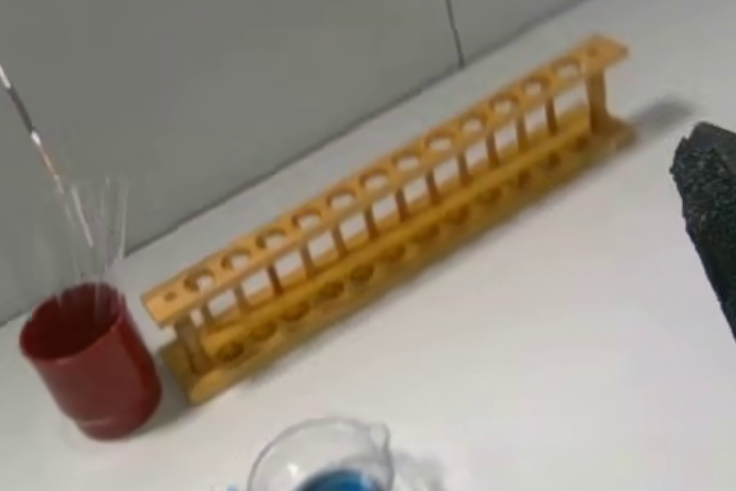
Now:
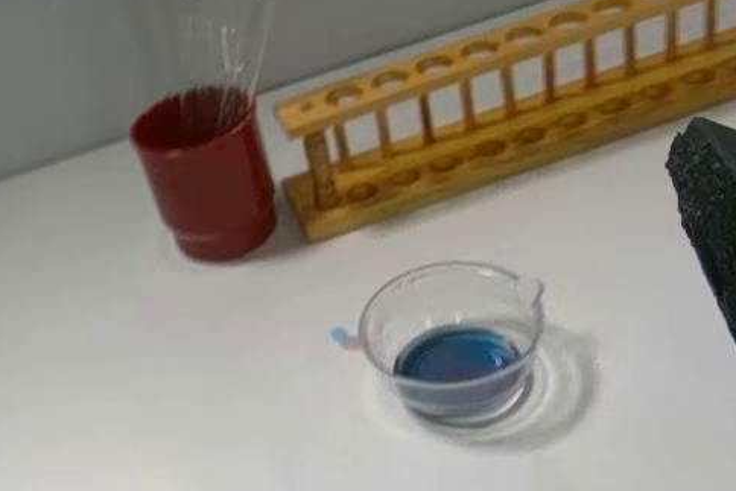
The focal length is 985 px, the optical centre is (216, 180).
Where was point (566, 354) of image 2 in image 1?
[419, 481]
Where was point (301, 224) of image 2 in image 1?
[183, 390]
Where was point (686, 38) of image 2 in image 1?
[474, 162]
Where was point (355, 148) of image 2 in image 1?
[217, 312]
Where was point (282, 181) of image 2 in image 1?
[160, 358]
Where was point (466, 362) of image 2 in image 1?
out of view
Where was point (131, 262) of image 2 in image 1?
[40, 452]
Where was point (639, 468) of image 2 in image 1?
out of view
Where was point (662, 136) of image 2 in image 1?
[468, 255]
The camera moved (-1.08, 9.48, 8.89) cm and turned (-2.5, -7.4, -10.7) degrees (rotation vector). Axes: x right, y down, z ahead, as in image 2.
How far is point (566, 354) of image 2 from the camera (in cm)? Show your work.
Match in image 1: (419, 481)
Lens distortion: small
Without the rotation = (419, 481) rotated by (2.5, 7.4, 10.7) degrees = (494, 488)
Shift in y = 488 − 354 = 134 px
Pixels from centre = 488 − 180 = 308 px
Depth = (focal length × move down − pixels from centre × move ahead) ÷ shift = (985 × 9.48 − 308 × 8.89) ÷ 134 = (9337.8 − 2738.12) ÷ 134 = 6599.68 ÷ 134 = 49.3 cm
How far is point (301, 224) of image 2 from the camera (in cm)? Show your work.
Match in image 1: (183, 390)
Lens distortion: small
Without the rotation = (183, 390) rotated by (2.5, 7.4, 10.7) degrees = (275, 348)
Shift in y = 348 − 224 = 124 px
Pixels from centre = 348 − 180 = 168 px
Depth = (focal length × move down − pixels from centre × move ahead) ÷ shift = (985 × 9.48 − 168 × 8.89) ÷ 124 = (9337.8 − 1493.52) ÷ 124 = 7844.28 ÷ 124 = 63.3 cm
